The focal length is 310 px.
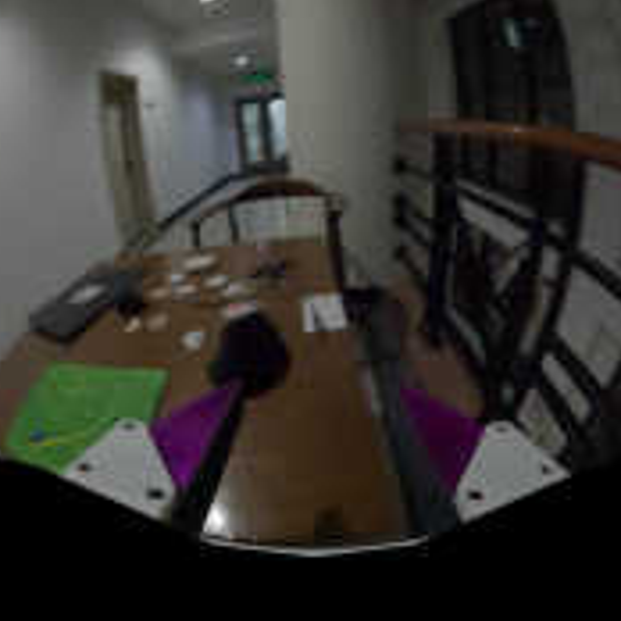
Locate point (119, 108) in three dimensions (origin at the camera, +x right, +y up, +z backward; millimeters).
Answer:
(-2561, 2545, -2858)

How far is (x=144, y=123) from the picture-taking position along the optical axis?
314.6 cm

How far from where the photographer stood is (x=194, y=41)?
11.118ft

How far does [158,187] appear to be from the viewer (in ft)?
12.319

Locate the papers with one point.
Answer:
[194, 340]

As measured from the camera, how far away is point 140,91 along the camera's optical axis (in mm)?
2893

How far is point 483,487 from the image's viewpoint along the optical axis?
0.229 feet

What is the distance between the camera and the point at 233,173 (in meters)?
6.578

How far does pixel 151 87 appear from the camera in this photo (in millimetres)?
3128

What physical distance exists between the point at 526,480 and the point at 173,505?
0.338 feet

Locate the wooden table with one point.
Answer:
(290, 447)

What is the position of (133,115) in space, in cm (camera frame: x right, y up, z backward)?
(-232.6, 242.3, -295.3)

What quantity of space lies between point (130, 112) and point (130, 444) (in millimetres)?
4447

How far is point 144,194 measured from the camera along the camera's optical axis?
11.571 feet
